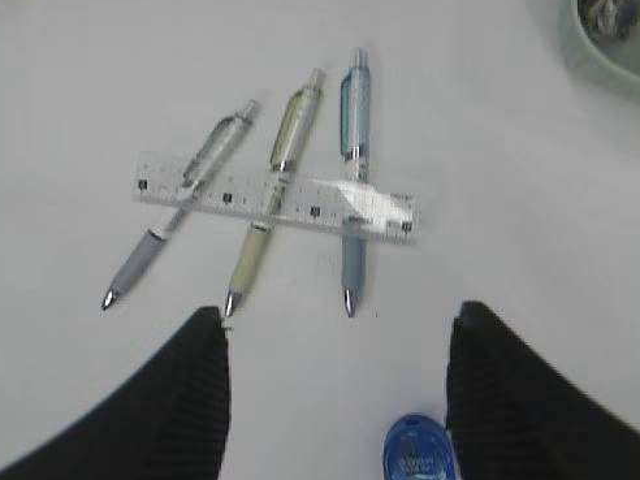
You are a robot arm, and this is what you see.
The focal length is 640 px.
Splitting the image with a vertical line between the grey pen at 229,132 and the blue pencil sharpener at 418,459, is the blue pencil sharpener at 418,459 in the right or left part?
Answer: right
In a mirror-image copy of this picture, where would the grey pen at 229,132 be relative to the blue pencil sharpener at 418,459: right or left?
Answer: right
If this picture were rotated 90 degrees clockwise, which of the blue pencil sharpener at 418,459 or the grey pen at 229,132 would be further left?
Answer: the blue pencil sharpener
